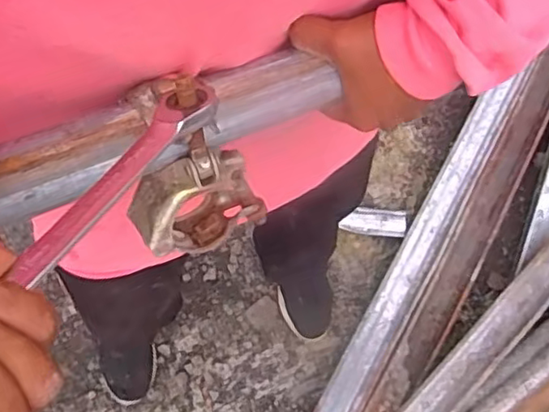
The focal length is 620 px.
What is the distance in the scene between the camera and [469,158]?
144.3 centimetres

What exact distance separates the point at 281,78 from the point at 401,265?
102.0 cm

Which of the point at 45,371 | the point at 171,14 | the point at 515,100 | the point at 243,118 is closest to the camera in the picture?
the point at 45,371

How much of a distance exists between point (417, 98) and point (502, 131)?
3.744 ft

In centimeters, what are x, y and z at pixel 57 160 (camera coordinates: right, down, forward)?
(-12.2, -2.6, 35.2)

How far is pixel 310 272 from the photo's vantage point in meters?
1.25

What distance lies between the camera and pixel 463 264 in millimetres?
1353

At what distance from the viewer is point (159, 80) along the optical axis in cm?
38.0

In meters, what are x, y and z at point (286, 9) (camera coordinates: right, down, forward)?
(0.007, -0.118, 0.365)

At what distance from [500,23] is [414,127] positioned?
1.15 m

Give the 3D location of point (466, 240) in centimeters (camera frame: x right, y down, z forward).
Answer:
(43.3, 7.7, 137.3)

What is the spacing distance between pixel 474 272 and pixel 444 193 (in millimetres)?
193

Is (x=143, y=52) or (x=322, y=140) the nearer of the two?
(x=143, y=52)

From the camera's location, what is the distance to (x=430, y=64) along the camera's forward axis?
0.38 metres

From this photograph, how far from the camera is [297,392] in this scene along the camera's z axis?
1290mm

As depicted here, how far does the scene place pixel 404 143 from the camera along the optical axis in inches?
58.61

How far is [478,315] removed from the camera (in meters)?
1.34

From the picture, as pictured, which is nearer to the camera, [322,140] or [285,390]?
[322,140]

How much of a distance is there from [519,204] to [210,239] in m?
1.14

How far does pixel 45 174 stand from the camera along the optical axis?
1.149 feet

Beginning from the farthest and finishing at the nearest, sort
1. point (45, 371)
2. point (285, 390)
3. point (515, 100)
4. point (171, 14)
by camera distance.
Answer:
point (515, 100) → point (285, 390) → point (171, 14) → point (45, 371)

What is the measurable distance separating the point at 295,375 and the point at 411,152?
0.59m

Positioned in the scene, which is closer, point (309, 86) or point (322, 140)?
point (309, 86)
